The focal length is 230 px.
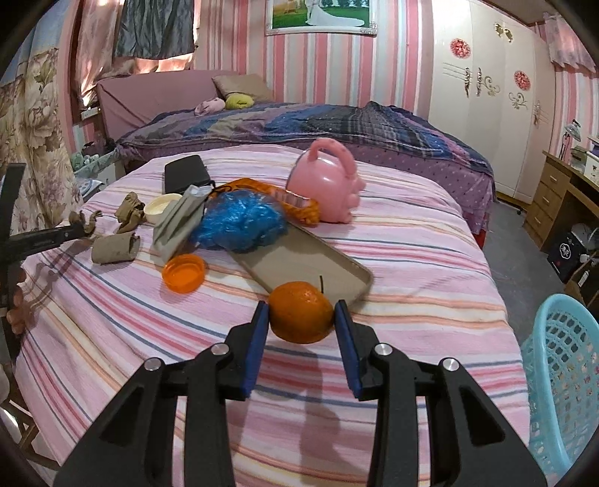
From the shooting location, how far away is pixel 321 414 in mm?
106

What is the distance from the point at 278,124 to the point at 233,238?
0.859m

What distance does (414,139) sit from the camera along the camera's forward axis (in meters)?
0.758

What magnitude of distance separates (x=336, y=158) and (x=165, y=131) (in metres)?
1.298

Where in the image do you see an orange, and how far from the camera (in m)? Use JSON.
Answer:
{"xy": [301, 313], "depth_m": 0.115}

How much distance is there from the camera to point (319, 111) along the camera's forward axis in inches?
48.18

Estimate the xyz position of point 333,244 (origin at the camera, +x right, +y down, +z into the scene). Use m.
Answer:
(0.033, -0.001, 0.229)

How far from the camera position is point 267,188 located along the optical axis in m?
0.227

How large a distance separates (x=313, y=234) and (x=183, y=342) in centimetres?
15.7

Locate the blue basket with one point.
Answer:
(562, 375)

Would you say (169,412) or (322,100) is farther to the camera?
(322,100)

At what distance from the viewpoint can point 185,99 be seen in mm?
1634

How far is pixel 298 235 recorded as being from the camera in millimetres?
239

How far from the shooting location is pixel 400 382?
56 mm

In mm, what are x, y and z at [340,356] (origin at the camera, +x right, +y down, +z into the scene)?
(26, 72, 138)

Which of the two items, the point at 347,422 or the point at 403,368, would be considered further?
the point at 347,422

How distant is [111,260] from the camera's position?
0.192 m

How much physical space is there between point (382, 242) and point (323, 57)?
284.7 cm

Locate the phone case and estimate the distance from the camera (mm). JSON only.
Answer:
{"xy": [300, 259], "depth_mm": 211}

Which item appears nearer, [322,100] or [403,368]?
[403,368]
